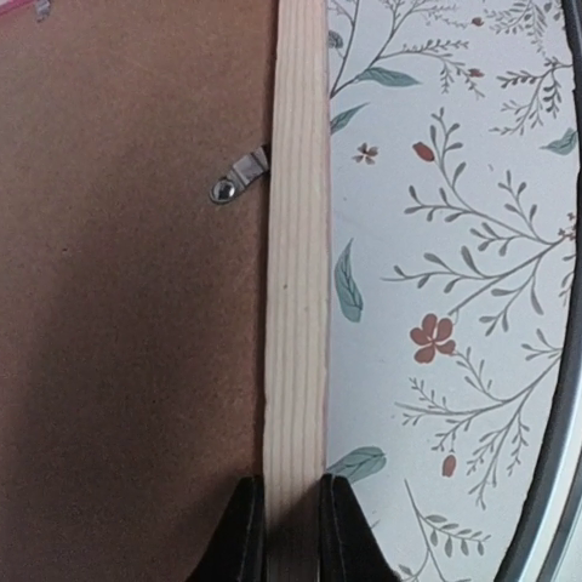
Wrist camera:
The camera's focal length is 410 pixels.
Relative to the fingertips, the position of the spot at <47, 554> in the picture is lower.
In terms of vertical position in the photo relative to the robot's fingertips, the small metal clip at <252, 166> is further up.
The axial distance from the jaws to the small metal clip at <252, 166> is 9.2 cm.
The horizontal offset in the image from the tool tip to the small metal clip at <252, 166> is 1.5 cm left.
